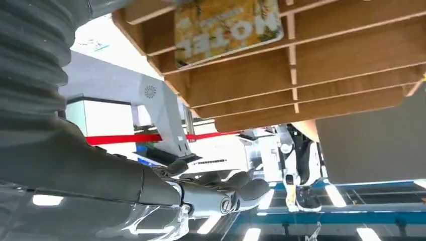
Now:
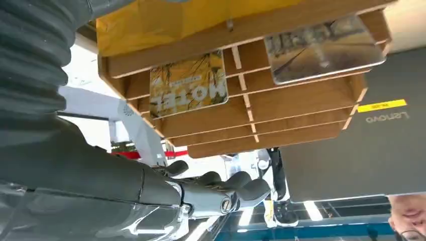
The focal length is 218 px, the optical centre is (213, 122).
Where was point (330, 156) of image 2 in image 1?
[377, 133]
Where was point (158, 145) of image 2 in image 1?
[180, 128]
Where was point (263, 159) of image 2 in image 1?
[286, 143]
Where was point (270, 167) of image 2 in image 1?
[293, 151]
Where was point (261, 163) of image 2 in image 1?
[284, 147]
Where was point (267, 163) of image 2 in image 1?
[290, 147]
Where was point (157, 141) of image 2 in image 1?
[178, 124]
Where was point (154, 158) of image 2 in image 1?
[175, 141]
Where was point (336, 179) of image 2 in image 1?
[385, 159]
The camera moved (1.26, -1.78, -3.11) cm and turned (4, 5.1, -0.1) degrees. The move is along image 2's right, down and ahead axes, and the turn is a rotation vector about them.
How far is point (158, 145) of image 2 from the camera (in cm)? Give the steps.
Match in image 1: (180, 128)
Lens distortion: small
With the camera's turn undone = (180, 128) rotated by (-4, -5.1, 0.1) degrees = (160, 143)
Shift in x = 160 - 158 = 2 px, too small to triangulate
Estimated depth ≈ 154.6 cm
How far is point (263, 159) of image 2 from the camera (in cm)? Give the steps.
Match in image 1: (286, 143)
Lens distortion: small
With the camera's turn undone = (286, 143) rotated by (-4, -5.1, 0.1) degrees = (265, 158)
Shift in x = 265 - 263 = 2 px, too small to triangulate
Estimated depth ≈ 195.3 cm
